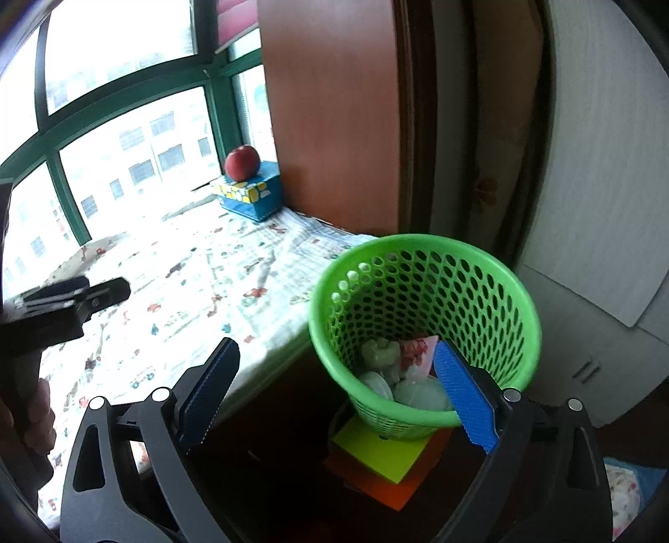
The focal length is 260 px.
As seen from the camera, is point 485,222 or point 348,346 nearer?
point 348,346

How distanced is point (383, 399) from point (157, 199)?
0.93m

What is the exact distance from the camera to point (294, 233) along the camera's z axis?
0.49 metres

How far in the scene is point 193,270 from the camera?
45.0 cm

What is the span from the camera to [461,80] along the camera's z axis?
38.9cm

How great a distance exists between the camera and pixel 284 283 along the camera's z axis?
15.08 inches

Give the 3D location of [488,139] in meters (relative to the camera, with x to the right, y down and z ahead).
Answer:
(0.344, -0.294, 0.453)

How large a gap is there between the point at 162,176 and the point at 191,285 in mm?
573

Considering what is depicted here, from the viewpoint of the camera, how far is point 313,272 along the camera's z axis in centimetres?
39.4

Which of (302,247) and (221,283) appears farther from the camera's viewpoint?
(302,247)

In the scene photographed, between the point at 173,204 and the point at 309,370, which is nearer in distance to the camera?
the point at 309,370

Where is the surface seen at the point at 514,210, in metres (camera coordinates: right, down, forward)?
(0.499, -0.166, 0.586)

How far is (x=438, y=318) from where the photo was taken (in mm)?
416

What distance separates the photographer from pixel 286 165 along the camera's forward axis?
50.0 cm

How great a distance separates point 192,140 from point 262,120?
0.27 meters

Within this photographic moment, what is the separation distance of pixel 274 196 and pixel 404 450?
1.876 ft

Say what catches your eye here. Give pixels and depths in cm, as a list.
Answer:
- green basket (494,267): 30.8 cm
- trash (402,368): 38.7 cm

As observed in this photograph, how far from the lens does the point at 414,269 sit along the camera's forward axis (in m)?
0.39
